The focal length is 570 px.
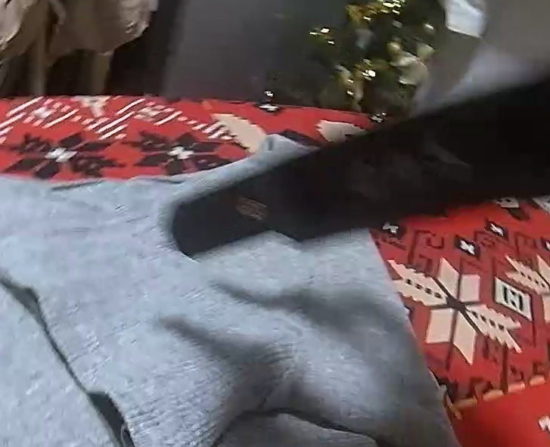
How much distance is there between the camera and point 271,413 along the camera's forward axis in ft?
0.640

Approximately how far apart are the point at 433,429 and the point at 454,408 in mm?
41

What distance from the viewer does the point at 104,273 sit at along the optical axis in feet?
0.734

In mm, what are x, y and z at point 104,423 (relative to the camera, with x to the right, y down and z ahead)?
(-55, 65, 167)

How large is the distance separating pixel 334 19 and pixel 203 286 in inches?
62.15

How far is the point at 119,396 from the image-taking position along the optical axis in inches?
6.70

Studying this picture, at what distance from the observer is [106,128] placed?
379mm

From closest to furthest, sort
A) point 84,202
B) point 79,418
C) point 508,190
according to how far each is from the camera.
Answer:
point 508,190, point 79,418, point 84,202

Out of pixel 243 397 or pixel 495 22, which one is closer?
pixel 243 397

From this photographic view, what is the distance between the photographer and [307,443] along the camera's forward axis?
0.191 m

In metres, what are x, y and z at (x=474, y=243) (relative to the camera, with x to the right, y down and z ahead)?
(0.152, 0.009, 0.408)

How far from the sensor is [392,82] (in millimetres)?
1466

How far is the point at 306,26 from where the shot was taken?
1.633m

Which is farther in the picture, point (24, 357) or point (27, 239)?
point (27, 239)

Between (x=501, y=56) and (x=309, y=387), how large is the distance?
1.297m

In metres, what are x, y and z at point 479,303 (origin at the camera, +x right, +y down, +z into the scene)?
(0.131, 0.044, 0.339)

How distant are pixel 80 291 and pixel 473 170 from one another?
163 mm

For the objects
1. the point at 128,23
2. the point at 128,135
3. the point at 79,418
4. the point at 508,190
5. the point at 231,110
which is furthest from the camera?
the point at 128,23

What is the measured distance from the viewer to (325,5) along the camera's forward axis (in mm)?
1614

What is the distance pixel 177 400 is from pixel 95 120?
0.268 metres

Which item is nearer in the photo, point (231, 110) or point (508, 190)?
point (508, 190)

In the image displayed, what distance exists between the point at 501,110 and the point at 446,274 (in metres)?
0.277

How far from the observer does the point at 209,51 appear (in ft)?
5.143
